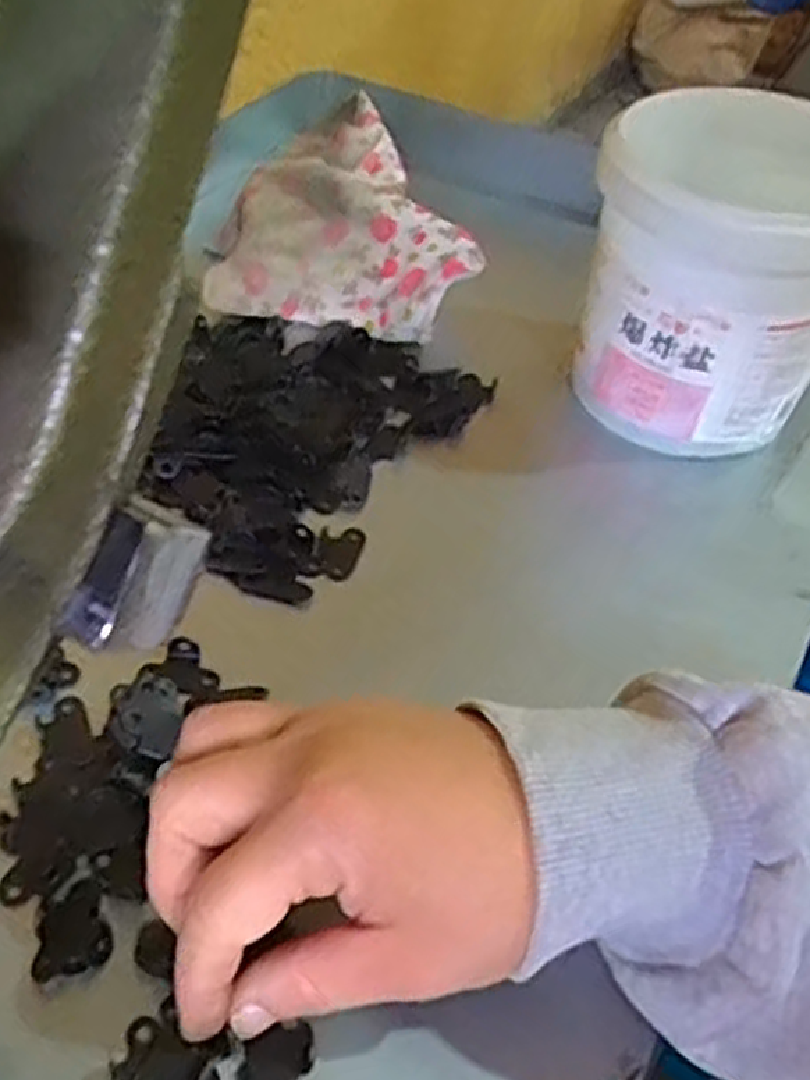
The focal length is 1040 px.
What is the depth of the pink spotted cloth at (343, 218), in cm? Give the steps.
Edge pixels: (205, 310), (403, 164)
Real size ≈ 13.3 cm
Apparent size = √((403 - 205)² + (310 - 164)²) = 246 px
Depth = focal length · real size / apparent size = 1040 · 13.3 / 246 = 56.2 cm
